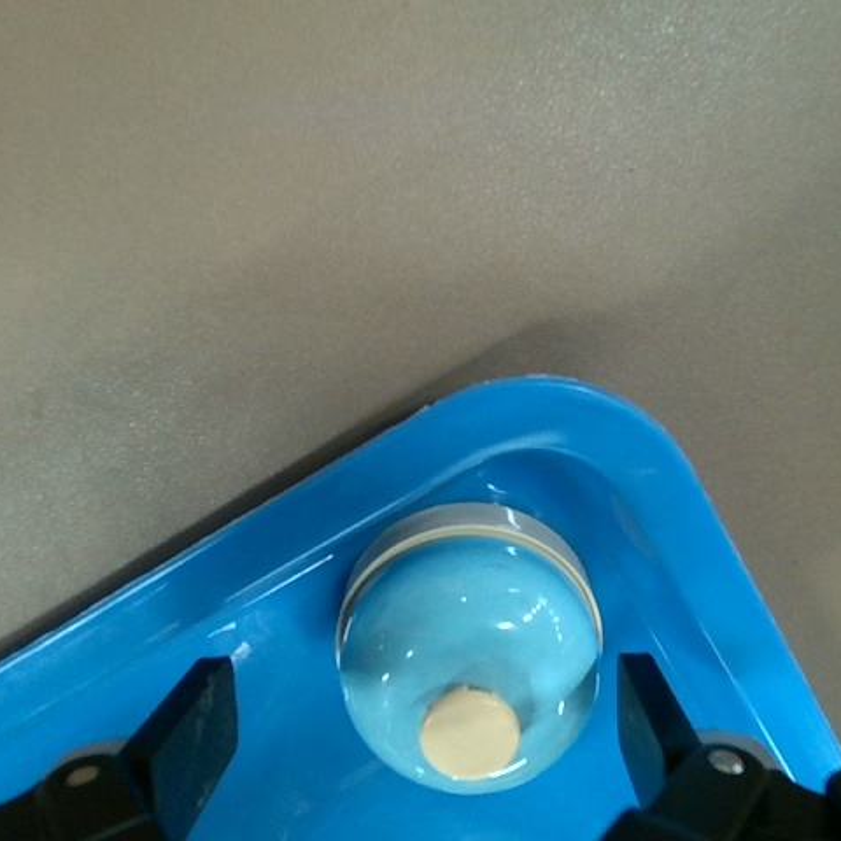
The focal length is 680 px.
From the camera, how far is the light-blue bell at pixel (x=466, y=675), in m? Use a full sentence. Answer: The light-blue bell at pixel (x=466, y=675) appears at a camera distance of 0.14m.
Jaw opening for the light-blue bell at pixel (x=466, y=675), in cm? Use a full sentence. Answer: The light-blue bell at pixel (x=466, y=675) has a width of 6cm.
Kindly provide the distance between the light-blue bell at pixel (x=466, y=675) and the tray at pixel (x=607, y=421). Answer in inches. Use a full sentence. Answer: The tray at pixel (x=607, y=421) lies at a distance from the light-blue bell at pixel (x=466, y=675) of about 2in.
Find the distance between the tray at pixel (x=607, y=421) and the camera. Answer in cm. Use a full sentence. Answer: The distance from the camera to the tray at pixel (x=607, y=421) is 13cm.
